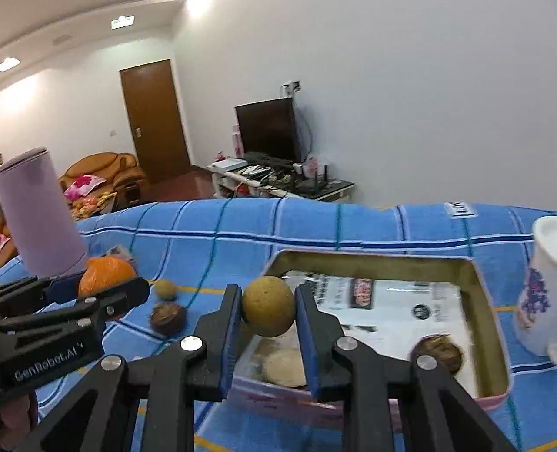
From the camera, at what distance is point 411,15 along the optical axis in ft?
2.669

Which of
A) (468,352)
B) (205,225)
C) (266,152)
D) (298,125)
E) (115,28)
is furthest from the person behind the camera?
(115,28)

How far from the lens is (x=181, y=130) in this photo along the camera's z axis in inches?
162.24

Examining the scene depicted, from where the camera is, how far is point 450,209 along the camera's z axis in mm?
267

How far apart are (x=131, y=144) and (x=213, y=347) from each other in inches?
179.58

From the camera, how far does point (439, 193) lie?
1108 mm

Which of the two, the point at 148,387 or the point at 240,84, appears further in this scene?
the point at 240,84

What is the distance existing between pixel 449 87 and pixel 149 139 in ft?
13.895

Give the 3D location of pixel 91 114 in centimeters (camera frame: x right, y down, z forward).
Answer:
(-295.0, -177.4, 319.4)

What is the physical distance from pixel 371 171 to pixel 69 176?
151.79 inches

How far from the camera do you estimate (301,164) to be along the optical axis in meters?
1.731

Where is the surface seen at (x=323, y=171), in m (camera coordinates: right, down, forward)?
(0.267, -0.321, 1.535)

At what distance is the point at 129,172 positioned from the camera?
3144mm

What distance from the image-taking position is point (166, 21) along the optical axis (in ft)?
10.425

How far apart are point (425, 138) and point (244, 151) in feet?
5.303

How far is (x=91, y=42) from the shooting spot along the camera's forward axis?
108.09 inches

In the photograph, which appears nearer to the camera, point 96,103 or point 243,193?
point 243,193

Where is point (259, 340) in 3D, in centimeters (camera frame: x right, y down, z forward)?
(-1.6, 10.2, 22.3)

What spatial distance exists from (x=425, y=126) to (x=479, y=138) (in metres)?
0.278

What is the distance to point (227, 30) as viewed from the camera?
2.053 metres

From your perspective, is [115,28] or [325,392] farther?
[115,28]

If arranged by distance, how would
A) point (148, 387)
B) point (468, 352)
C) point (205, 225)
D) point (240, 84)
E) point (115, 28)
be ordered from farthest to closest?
1. point (115, 28)
2. point (240, 84)
3. point (205, 225)
4. point (468, 352)
5. point (148, 387)

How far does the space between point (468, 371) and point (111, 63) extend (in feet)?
16.167
